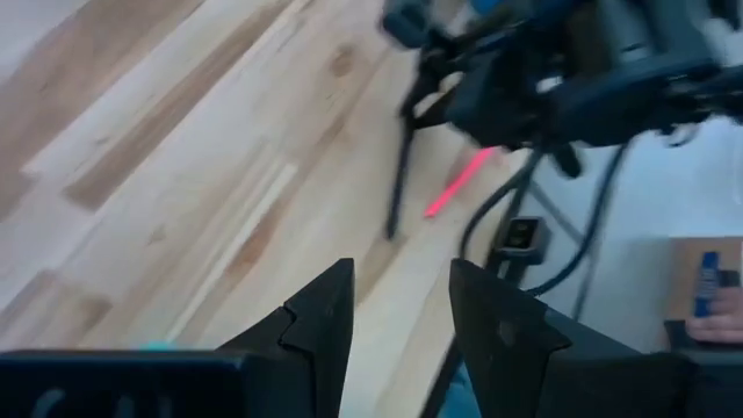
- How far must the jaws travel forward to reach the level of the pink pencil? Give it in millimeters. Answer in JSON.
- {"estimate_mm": 323}
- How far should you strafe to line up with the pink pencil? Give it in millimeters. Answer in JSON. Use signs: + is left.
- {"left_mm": -105}
